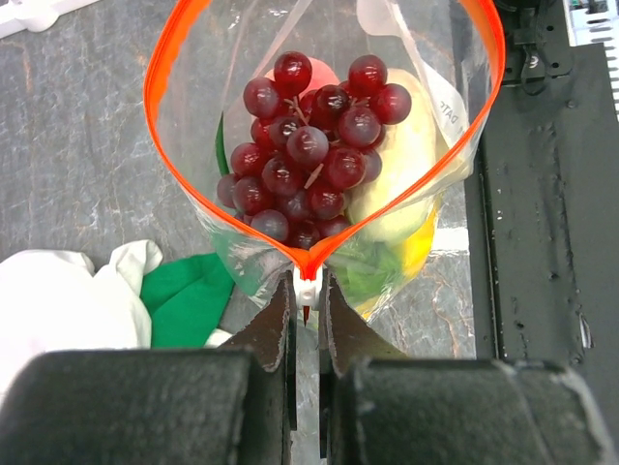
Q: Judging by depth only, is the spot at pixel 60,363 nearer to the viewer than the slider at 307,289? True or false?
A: True
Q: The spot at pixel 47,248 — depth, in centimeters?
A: 43.7 cm
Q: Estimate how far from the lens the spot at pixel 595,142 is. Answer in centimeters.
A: 33.3 cm
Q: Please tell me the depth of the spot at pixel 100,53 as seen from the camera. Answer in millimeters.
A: 487 mm
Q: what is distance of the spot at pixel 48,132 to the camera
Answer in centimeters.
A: 47.6 cm
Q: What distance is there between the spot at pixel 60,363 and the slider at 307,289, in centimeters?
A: 9.6 cm
